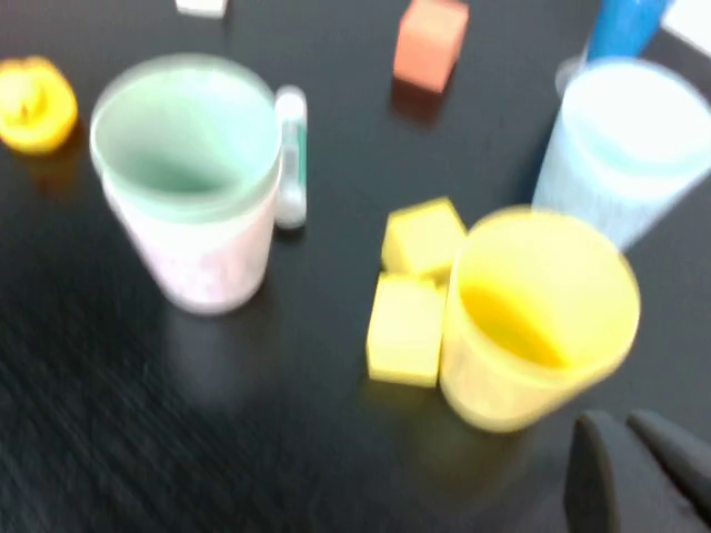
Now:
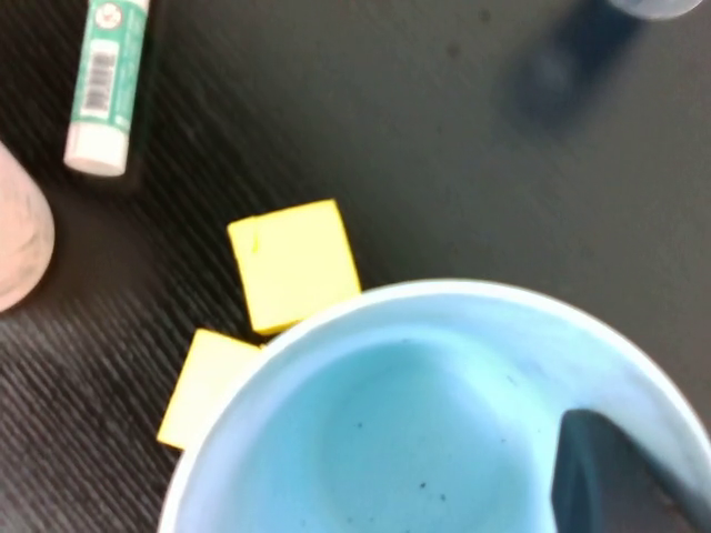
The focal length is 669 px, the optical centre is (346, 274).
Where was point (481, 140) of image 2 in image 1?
[512, 197]
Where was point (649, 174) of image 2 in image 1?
hidden
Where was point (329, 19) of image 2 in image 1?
[402, 141]
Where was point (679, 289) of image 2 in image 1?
[664, 271]
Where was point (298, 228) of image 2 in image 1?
[419, 227]
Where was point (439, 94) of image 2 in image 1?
[479, 175]
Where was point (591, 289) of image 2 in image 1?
hidden
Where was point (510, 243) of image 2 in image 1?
hidden
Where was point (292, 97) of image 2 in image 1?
[387, 182]
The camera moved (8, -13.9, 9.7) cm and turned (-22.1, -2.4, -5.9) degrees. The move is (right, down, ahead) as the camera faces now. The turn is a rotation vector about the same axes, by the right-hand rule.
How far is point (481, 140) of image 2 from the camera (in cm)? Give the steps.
In image 1: (512, 197)
Lens distortion: small
With the camera's turn undone = (512, 197) rotated by (22.1, 2.4, 5.9) degrees = (588, -71)
Parallax in y = -71 - 140 = -211 px
Pixels from centre = -71 - 274 = -345 px
Depth = (focal length * move down - pixels from centre * move ahead) / parallax = (669 * (-13.9) - (-345) * 9.7) / (-211) = (-9299.1 - (-3346.5)) / (-211) = -5952.6 / (-211) = 28.2 cm
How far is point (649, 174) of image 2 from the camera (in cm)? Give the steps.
In image 1: hidden, so can't triangulate
Depth ≈ 28.2 cm
